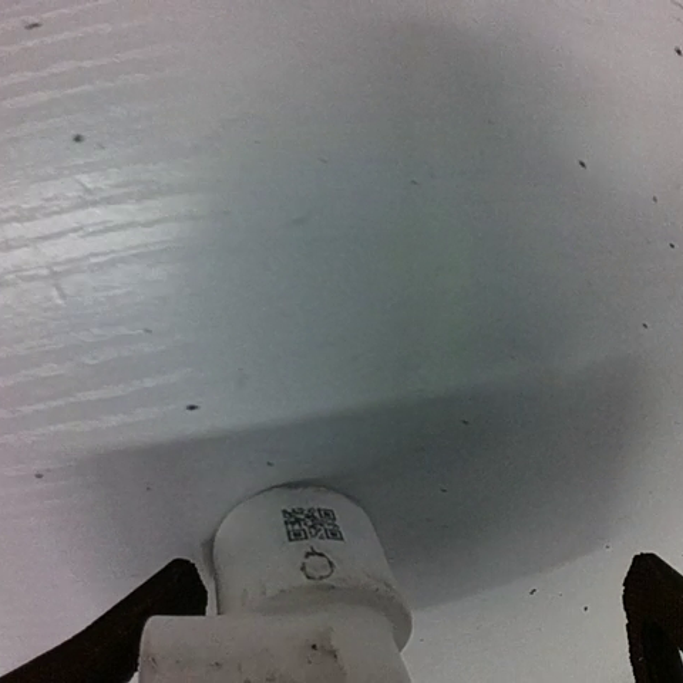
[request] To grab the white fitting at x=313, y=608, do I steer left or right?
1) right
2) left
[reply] 2) left
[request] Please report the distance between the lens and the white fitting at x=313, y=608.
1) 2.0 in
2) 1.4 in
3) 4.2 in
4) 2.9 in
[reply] 4) 2.9 in
